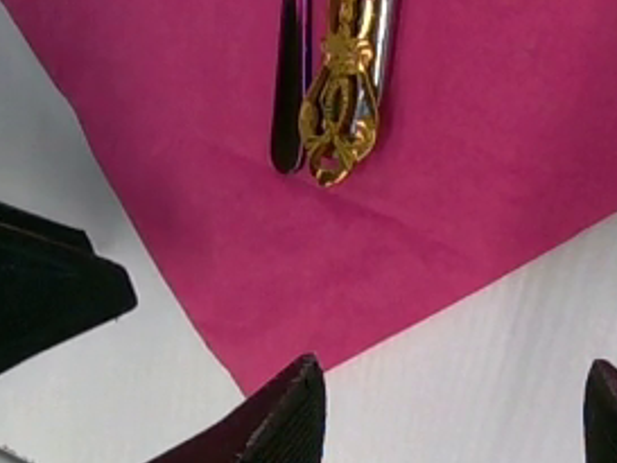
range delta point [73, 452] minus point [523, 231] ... 4.2 inches
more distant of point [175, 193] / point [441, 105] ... point [175, 193]
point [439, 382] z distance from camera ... 9.6 inches
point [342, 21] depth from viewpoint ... 9.0 inches
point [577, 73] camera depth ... 8.1 inches
